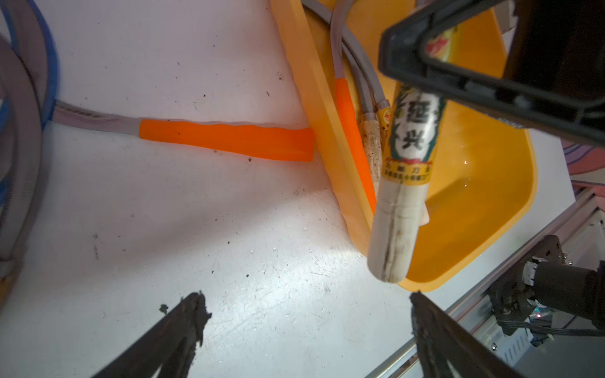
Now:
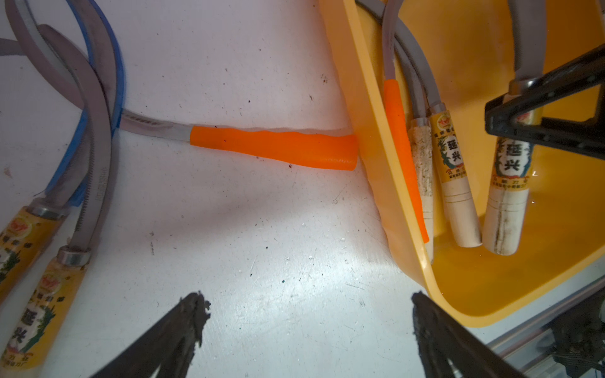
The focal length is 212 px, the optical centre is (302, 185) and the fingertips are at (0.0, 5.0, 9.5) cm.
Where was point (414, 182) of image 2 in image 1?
[366, 170]
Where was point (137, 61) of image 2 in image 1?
[74, 49]
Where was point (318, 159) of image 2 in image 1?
[276, 151]
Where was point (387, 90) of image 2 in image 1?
[337, 88]
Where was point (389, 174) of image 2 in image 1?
[343, 164]
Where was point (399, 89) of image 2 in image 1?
[348, 87]
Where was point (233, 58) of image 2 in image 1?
[185, 52]
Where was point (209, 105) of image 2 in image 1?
[160, 98]
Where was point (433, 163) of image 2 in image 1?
[382, 152]
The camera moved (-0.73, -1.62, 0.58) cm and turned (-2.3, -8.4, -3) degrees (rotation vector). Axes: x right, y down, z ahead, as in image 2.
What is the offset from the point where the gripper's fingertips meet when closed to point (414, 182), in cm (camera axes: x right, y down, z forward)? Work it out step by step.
Match in image 1: (366, 170)
Lens distortion: small
With the camera's turn undone = (366, 170) rotated by (2.3, 8.4, 3) degrees = (403, 165)
Disparity in y = 165 - 182 = -17 px
Pixels from centre = 165 - 185 = -20 px
Depth = (focal length * move down - pixels from centre * move ahead) / disparity = (212 * (-1.62) - (-20) * 0.58) / (-17) = (-343.44 - (-11.6)) / (-17) = -331.84 / (-17) = 19.5 cm
Right of the camera = (x - centre x) * depth / focal length = (414 - 302) * 19.5 / 212 = 10.3 cm
Down from the camera = (y - centre y) * depth / focal length = (182 - 185) * 19.5 / 212 = -0.3 cm
From the fingertips = (right, down, depth) - fingertips = (10.3, -0.3, 19.5) - (0.0, 5.0, 9.5) = (10.3, -5.3, 10.0) cm
Between the fingers? no
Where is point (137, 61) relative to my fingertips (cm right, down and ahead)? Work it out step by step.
Match in image 1: (74, 49)
Lens distortion: small
With the camera's turn undone = (74, 49) rotated by (2.3, 8.4, 3) degrees = (134, 45)
Disparity in y = 45 - 61 = -16 px
Pixels from centre = 45 - 185 = -140 px
Depth = (focal length * move down - pixels from centre * move ahead) / disparity = (212 * (-1.62) - (-140) * 0.58) / (-16) = (-343.44 - (-81.2)) / (-16) = -262.24 / (-16) = 16.4 cm
Right of the camera ≈ -12.8 cm
Down from the camera ≈ -9.1 cm
From the fingertips = (right, down, depth) - fingertips = (-12.8, -9.1, 16.4) - (0.0, 5.0, 9.5) = (-12.8, -14.1, 6.9) cm
Between the fingers? no
